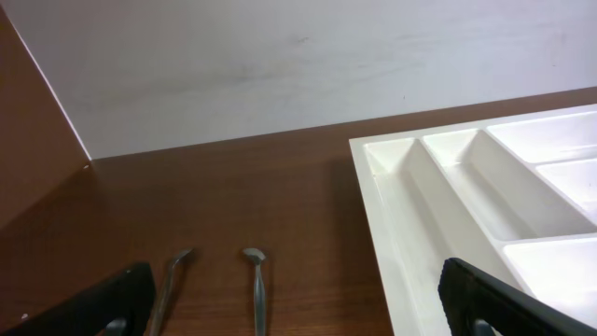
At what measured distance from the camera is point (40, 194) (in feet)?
1.807

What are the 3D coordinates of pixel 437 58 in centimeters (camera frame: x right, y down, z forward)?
(24.7, -19.9, 54.1)

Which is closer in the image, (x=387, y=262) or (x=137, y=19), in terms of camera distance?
(x=387, y=262)

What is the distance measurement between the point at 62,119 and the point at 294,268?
609 millimetres

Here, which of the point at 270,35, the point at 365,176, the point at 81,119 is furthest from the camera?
the point at 81,119

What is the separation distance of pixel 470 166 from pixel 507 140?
6.0 cm

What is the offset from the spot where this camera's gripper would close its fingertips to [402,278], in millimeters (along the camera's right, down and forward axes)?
(78, 48, 129)

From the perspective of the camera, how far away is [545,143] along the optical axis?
1.313 feet

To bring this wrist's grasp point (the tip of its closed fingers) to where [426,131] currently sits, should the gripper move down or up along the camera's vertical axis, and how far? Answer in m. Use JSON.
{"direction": "up", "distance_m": 0.085}

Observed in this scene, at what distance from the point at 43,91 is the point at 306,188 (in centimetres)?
56.5

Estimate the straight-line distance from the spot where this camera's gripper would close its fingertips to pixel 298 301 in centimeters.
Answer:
20.2

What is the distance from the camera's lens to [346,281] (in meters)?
0.286

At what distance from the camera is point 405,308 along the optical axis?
203 millimetres

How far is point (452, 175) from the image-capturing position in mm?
395

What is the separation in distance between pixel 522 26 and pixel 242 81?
0.499 metres

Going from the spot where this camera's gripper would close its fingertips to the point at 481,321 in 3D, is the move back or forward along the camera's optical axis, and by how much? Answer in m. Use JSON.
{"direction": "back", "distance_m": 0.017}

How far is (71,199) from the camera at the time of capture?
0.529 meters

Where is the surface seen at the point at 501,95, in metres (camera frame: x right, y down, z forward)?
(0.381, -0.138, 0.566)

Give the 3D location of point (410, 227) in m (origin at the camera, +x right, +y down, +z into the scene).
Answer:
(0.122, 0.064, 0.330)

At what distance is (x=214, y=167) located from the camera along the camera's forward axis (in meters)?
0.536

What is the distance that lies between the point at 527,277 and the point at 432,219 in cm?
10.4

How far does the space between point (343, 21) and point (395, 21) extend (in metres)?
0.088

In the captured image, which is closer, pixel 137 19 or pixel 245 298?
pixel 245 298

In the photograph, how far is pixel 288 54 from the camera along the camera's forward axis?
55.1cm

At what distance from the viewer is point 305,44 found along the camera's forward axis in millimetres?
541

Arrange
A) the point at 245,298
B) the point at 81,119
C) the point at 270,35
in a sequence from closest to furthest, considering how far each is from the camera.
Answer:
the point at 245,298, the point at 270,35, the point at 81,119
